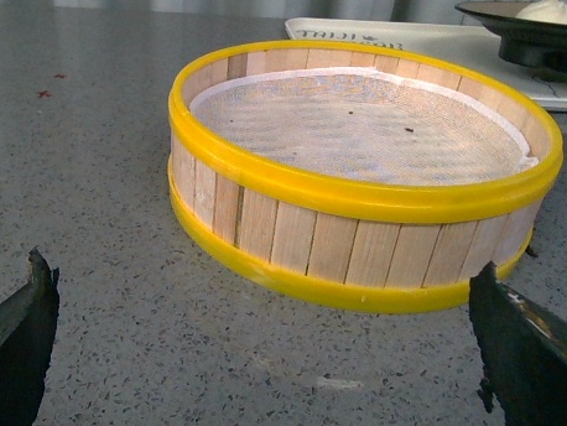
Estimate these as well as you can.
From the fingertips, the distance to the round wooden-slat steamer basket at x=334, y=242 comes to 12.0 cm.
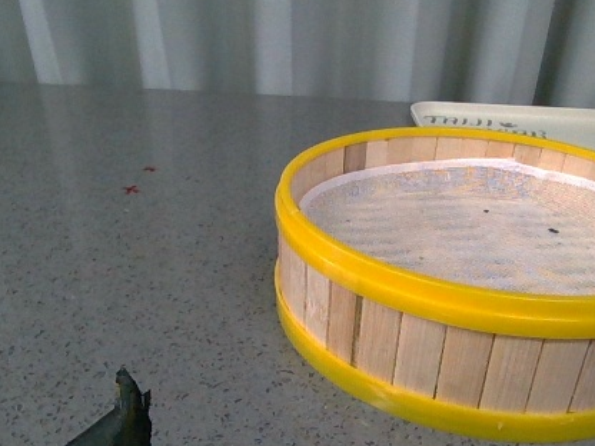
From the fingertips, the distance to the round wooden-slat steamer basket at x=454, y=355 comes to 12.0 cm.
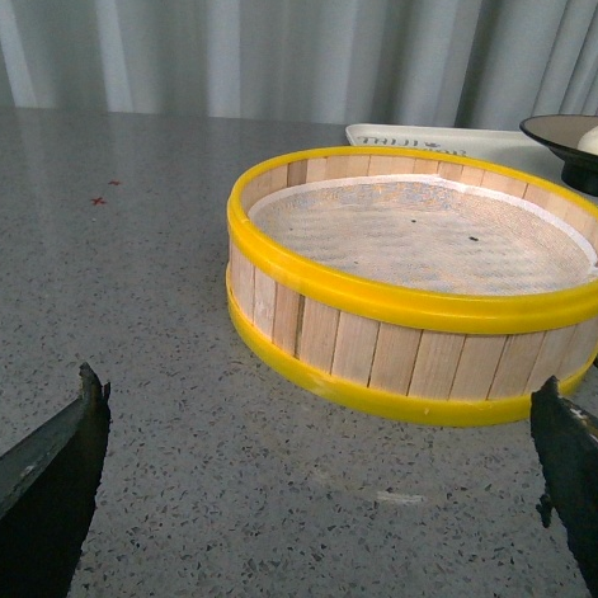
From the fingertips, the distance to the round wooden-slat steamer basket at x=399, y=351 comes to 12.1 cm.
